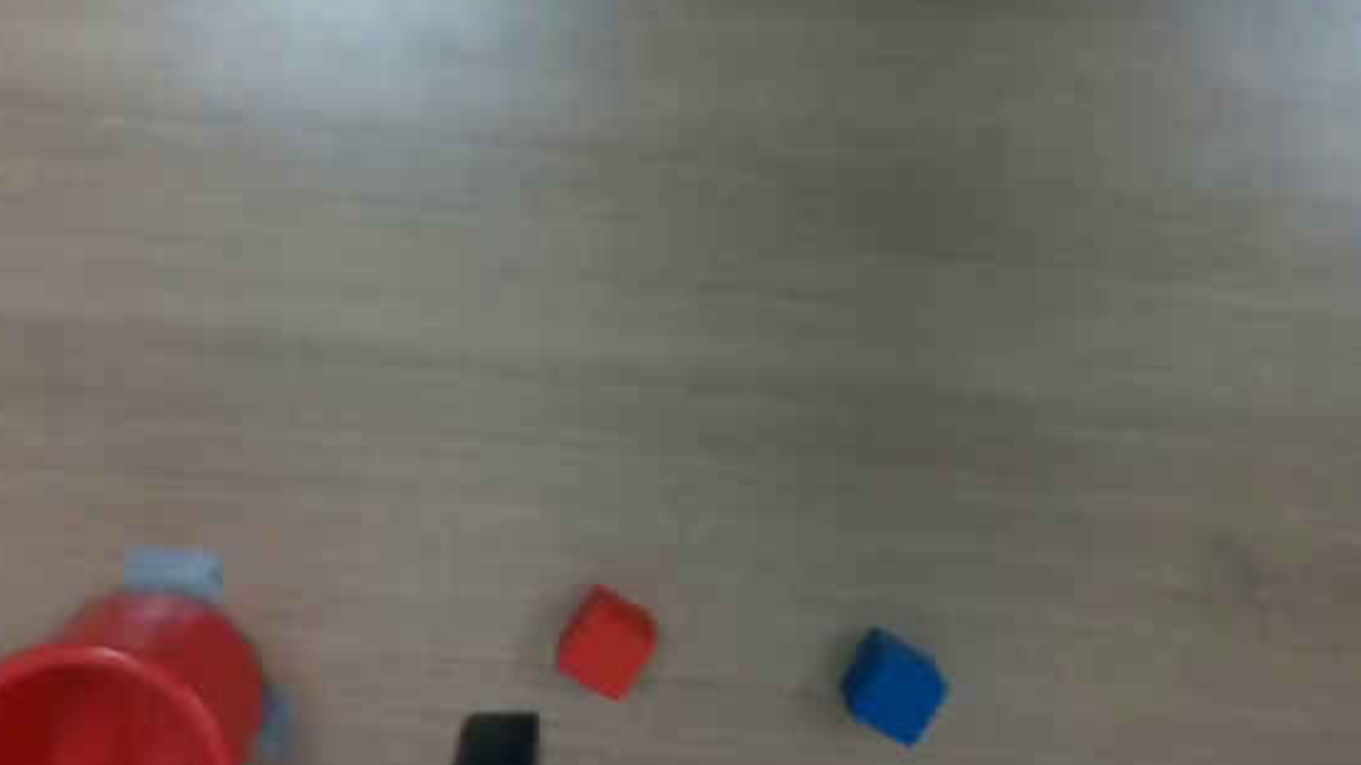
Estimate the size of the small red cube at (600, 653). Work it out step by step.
Actual size ≈ 3.2 cm
Edge pixels: (583, 685), (629, 602)
Size in the image = √((629 − 583)² + (685 − 602)²) = 95 px
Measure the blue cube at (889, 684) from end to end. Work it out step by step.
Actual size ≈ 3.2 cm
Edge pixels: (852, 663), (934, 710)
Size in the image = √((934 − 852)² + (710 − 663)²) = 95 px
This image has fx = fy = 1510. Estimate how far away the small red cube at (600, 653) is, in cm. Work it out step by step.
Distance from the camera = focal length × actual size ÷ size in the image = 1510 × 3.2 ÷ 95 = 50.9 cm
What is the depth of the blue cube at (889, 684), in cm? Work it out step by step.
Distance from the camera = focal length × actual size ÷ size in the image = 1510 × 3.2 ÷ 95 = 50.9 cm
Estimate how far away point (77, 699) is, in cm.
53.9
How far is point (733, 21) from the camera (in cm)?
52.2
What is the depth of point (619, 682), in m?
0.521
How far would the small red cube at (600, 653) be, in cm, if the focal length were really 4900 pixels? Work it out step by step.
Distance from the camera = focal length × actual size ÷ size in the image = 4900 × 3.2 ÷ 95 = 165.1 cm
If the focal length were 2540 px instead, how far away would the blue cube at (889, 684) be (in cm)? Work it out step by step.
Distance from the camera = focal length × actual size ÷ size in the image = 2540 × 3.2 ÷ 95 = 85.6 cm
